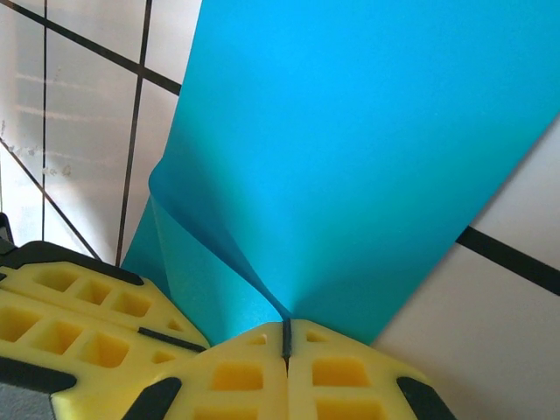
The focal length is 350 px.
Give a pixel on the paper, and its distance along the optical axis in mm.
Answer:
(350, 157), 80 mm

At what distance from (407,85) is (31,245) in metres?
0.124

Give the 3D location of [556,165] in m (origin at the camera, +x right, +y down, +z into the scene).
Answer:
(0.046, -0.008, 0.057)

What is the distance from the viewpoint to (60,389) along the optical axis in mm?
75

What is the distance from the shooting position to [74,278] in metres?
0.112

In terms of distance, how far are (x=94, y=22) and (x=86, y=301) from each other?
0.390 ft

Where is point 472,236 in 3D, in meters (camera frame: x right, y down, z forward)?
(0.037, 0.004, 0.066)

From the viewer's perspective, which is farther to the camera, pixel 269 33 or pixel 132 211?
pixel 132 211

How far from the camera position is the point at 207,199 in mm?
115

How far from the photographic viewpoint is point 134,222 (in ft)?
0.493

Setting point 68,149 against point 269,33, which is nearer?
point 269,33

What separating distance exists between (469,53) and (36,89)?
0.234m

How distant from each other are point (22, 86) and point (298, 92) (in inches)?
8.73

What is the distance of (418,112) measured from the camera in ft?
0.226

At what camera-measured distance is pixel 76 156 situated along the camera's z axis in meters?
0.180

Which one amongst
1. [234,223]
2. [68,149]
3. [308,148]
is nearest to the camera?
[308,148]

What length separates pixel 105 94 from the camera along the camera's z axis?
15.1cm

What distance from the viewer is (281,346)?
0.247 feet
